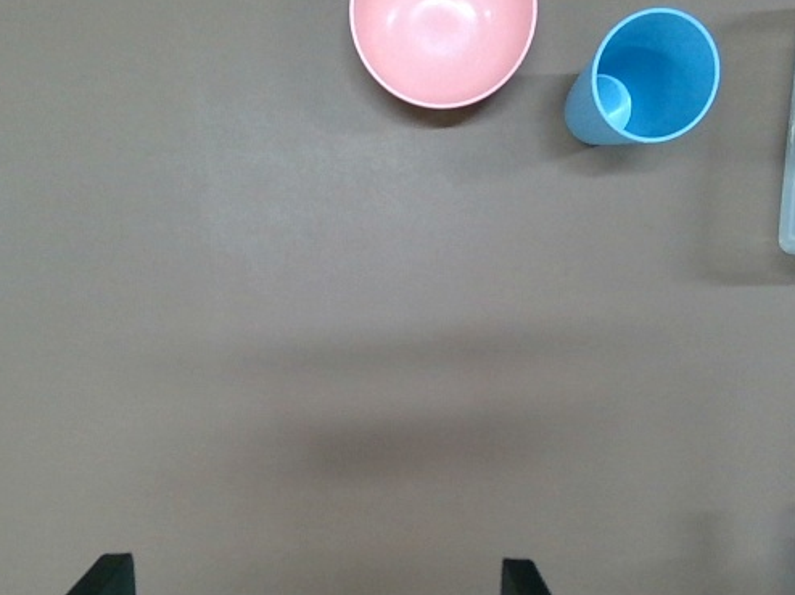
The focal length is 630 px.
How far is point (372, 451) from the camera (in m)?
0.556
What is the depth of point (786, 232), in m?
0.515
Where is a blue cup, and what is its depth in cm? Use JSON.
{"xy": [647, 86], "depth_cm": 47.6}
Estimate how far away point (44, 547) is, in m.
0.575
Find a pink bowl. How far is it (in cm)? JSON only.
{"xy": [441, 24], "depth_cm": 48.8}
